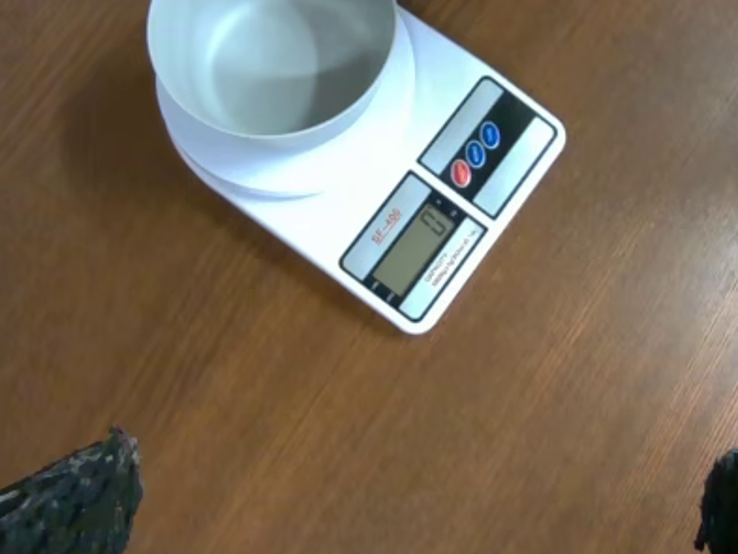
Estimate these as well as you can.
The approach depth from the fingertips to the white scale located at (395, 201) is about 25.1 cm.
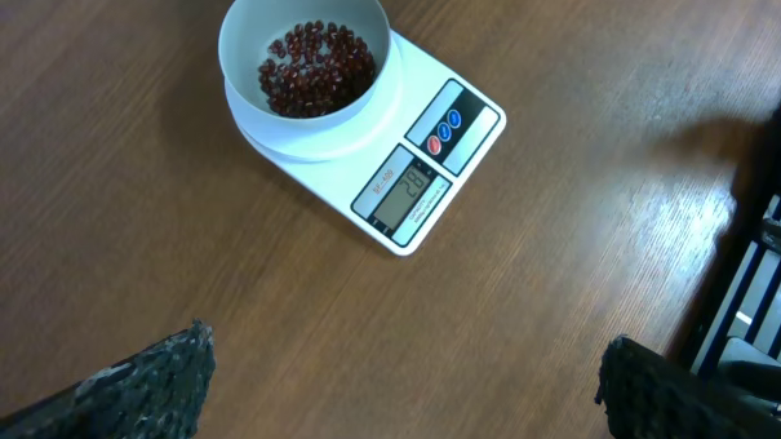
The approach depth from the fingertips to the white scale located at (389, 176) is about 24.8 cm.
